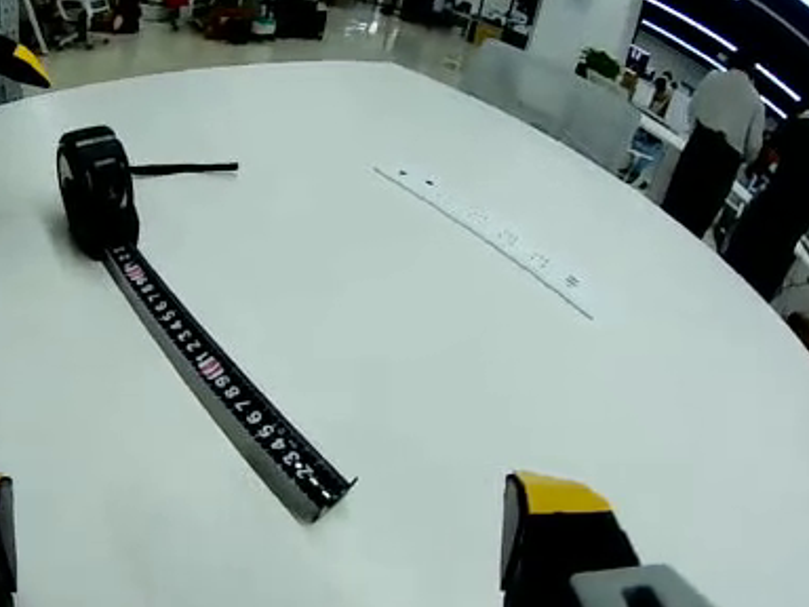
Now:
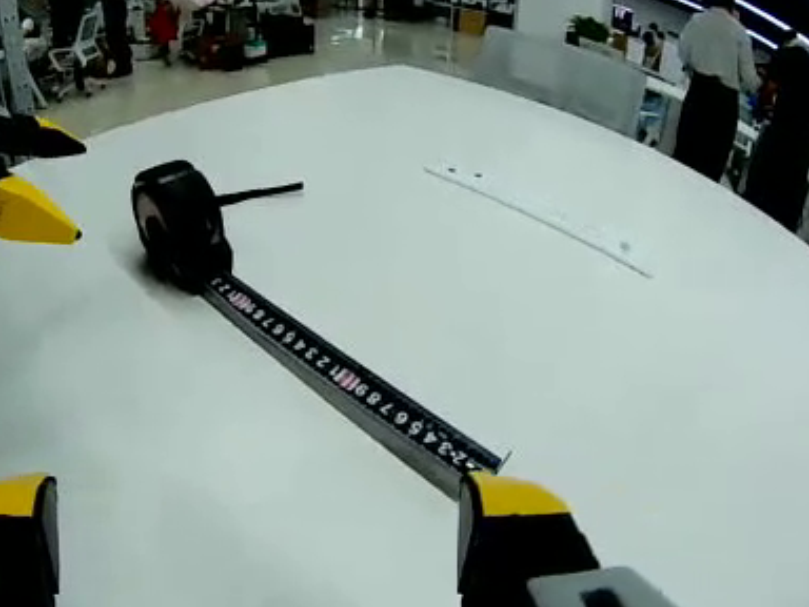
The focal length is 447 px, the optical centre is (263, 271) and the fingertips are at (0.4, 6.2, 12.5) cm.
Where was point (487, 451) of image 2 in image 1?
[335, 471]
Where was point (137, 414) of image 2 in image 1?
[12, 367]
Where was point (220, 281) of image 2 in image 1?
[122, 250]
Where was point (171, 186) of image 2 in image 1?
[87, 150]
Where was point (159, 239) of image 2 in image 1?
[71, 200]
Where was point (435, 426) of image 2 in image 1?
[286, 433]
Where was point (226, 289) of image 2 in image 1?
[125, 259]
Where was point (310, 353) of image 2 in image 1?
[183, 335]
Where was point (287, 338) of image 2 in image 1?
[166, 316]
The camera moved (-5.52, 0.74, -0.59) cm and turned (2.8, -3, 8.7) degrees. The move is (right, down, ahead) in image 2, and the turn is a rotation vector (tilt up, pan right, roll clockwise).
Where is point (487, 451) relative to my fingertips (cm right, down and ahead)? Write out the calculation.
In image 1: (335, 471)
Lens distortion: too large to triangulate
Depth by eye ≈ 19.7 cm
Right of the camera ≈ 11.6 cm
Down from the camera ≈ 9.3 cm
From the fingertips = (right, down, depth) - fingertips = (11.6, 9.3, 19.7) - (0.4, 6.2, 12.5) = (11.2, 3.1, 7.2) cm
Is that point where the fingertips would close? no
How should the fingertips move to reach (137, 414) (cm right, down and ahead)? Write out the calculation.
In image 1: (12, 367)
Lens distortion: too large to triangulate
Depth by eye ≈ 24.4 cm
Right of the camera ≈ -7.3 cm
Down from the camera ≈ 8.3 cm
From the fingertips = (right, down, depth) - fingertips = (-7.3, 8.3, 24.4) - (0.4, 6.2, 12.5) = (-7.7, 2.1, 11.9) cm
Is that point where the fingertips would close? no
